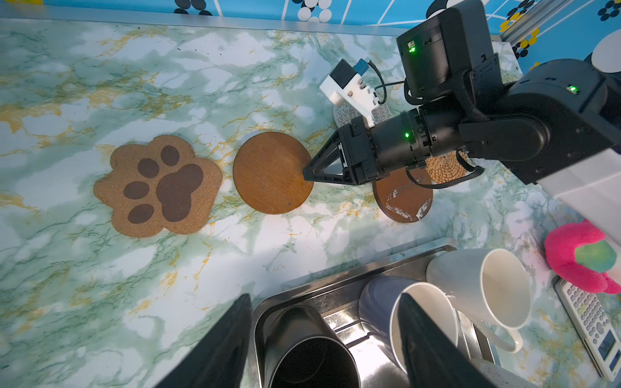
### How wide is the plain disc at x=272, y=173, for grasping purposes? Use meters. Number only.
0.092

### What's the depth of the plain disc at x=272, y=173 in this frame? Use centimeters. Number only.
29.7

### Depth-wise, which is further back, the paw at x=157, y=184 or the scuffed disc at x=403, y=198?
scuffed disc

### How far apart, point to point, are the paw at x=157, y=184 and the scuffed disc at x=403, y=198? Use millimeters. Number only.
338

